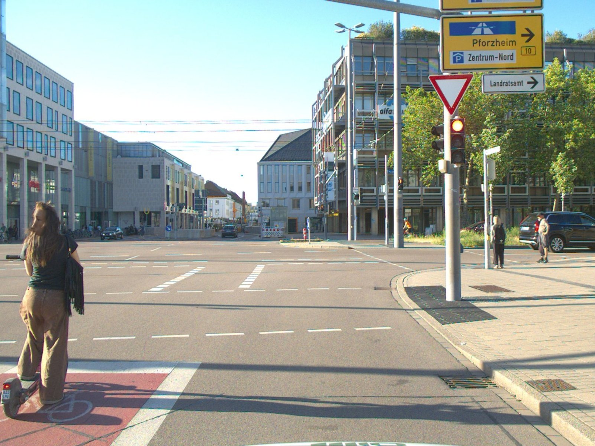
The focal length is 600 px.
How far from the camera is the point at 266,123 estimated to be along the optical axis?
34332mm

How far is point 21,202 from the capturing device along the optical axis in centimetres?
7186

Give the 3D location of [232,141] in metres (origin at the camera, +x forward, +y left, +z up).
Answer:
(34.07, 3.64, 4.37)

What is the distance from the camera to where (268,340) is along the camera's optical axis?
7.67 metres

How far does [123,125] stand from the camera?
33673 mm

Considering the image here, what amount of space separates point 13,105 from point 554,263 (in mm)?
65646

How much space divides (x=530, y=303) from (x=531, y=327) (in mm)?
2446

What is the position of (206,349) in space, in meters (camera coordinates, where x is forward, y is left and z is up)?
(7.17, 1.07, -1.42)

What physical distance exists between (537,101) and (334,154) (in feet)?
71.6

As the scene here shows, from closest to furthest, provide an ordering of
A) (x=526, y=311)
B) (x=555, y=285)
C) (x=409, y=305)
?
1. (x=526, y=311)
2. (x=409, y=305)
3. (x=555, y=285)

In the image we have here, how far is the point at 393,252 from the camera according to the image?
2531cm

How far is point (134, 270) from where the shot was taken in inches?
732

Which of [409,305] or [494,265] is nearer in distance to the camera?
[409,305]

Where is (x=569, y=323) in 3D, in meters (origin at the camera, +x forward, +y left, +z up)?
(8.27, -3.82, -1.34)

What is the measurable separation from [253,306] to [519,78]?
247 inches

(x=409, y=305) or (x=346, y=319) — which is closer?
(x=346, y=319)

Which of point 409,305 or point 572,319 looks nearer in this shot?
point 572,319

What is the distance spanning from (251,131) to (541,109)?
38.7 meters

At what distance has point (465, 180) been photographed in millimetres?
66334

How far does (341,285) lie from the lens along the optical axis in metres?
13.8

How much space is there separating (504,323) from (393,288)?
4.86 m

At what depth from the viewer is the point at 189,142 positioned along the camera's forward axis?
33933mm

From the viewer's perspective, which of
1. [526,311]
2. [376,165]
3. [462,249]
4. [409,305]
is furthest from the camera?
[376,165]
